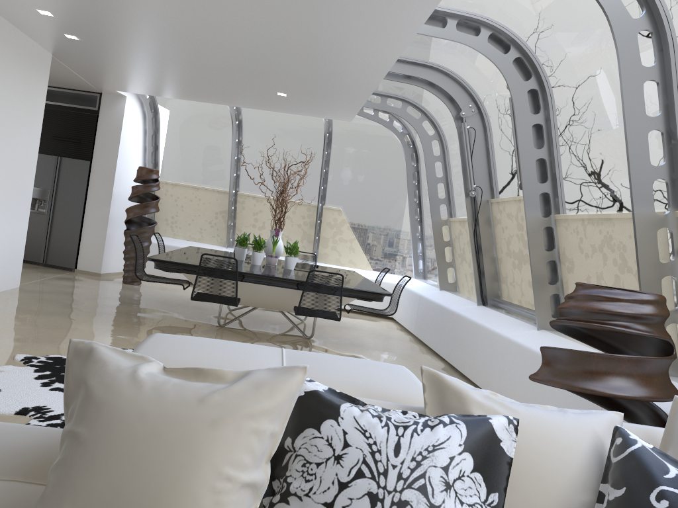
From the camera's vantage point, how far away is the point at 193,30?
17.6 ft

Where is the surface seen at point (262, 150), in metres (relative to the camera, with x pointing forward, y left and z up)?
(10.05, 1.31, 1.77)

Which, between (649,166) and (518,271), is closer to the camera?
(649,166)

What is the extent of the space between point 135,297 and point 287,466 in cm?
714

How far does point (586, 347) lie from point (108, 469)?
13.1 feet

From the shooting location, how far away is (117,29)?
5695 millimetres

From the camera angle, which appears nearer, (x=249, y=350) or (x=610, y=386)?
(x=249, y=350)

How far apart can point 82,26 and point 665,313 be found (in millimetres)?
5673

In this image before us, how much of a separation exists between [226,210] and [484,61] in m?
5.92

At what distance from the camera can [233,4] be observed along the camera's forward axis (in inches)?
178

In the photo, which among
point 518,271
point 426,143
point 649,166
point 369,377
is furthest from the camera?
point 426,143

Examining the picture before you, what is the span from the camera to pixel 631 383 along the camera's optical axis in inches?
103

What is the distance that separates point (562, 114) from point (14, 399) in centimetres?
447

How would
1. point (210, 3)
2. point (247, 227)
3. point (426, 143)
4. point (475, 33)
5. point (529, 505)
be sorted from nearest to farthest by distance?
point (529, 505) → point (210, 3) → point (475, 33) → point (426, 143) → point (247, 227)

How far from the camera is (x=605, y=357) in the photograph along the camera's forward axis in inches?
104

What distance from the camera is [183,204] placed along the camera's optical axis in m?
10.5

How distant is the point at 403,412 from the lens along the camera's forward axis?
143 cm

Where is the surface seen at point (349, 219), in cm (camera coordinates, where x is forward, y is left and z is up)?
(1013, -19, 60)

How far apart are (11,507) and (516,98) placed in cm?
467

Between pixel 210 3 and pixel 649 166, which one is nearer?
pixel 649 166

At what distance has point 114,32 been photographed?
5.82m

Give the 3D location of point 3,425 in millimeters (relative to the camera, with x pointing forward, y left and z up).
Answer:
(1935, 1105, -566)

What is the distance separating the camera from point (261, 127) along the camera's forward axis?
9.90 metres
